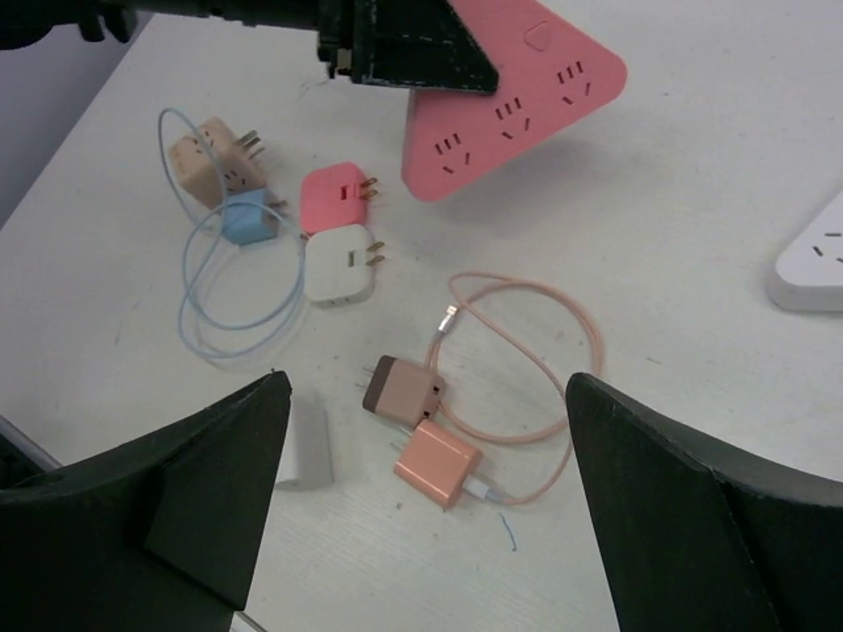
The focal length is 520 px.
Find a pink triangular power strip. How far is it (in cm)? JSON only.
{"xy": [514, 112], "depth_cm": 30.4}
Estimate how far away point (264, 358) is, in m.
0.423
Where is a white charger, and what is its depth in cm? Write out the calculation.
Pixel: (306, 448)
Edges: (304, 393), (304, 490)
Size in the image = 490 − 393 = 97 px
Actual size ≈ 7.4 cm
Depth = focal length × actual size ÷ size in the image = 520 × 7.4 ÷ 97 = 39.7 cm
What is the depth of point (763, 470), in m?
0.079
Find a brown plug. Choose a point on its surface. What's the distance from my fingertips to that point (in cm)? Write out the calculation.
Where the fingertips would meet: at (427, 386), depth ≈ 14.9 cm
Brown plug: at (403, 390), depth ≈ 34.9 cm
Forward = object depth − fingertip depth = 34.9 − 14.9 = 20.0 cm
Right of the fingertips ≈ -1.8 cm
Down from the fingertips ≈ 2.7 cm
Distance = √(forward² + right² + down²) = √(20.0² + (-1.8)² + 2.7²) = 20.3 cm
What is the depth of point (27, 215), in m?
0.588
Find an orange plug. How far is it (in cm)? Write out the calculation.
Pixel: (437, 464)
Edges: (406, 446), (464, 481)
Size in the image = √((464 − 406)² + (481 − 446)²) = 68 px
Actual size ≈ 4.3 cm
Depth = focal length × actual size ÷ size in the image = 520 × 4.3 ÷ 68 = 32.9 cm
